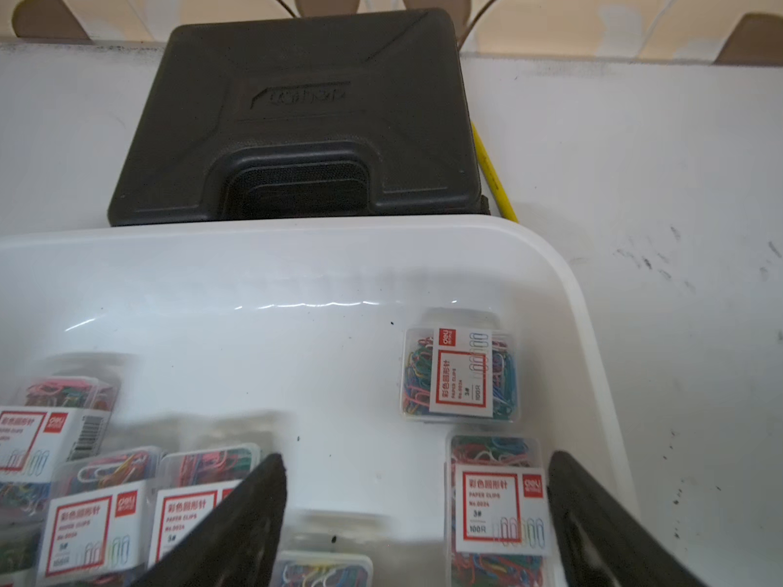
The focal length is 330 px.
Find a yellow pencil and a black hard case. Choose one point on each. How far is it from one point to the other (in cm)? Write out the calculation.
Yellow pencil: pixel (491, 172), depth ≈ 28.0 cm
Black hard case: pixel (302, 127), depth ≈ 22.2 cm
Offset across the image ≈ 14.2 cm
Depth offset = 28.0 - 22.2 = 5.8 cm
Total distance = √(offset across the image² + depth offset²) = √(14.2² + 5.8²) = 15.3 cm
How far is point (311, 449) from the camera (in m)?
0.20
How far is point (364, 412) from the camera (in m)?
0.20
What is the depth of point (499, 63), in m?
0.35
